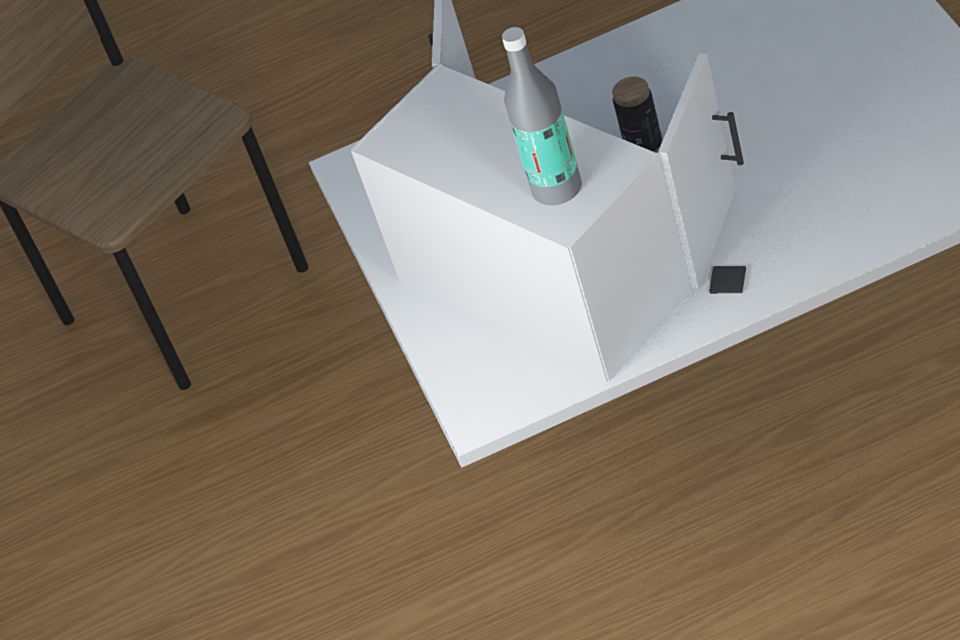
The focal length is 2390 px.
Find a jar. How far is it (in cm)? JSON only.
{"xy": [636, 113], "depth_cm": 387.1}
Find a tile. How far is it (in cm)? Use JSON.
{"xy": [727, 280], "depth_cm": 371.2}
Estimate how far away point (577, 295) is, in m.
3.503
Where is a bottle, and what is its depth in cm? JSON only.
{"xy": [539, 126], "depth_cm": 337.1}
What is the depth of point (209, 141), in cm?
487.2
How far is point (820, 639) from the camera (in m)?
4.296
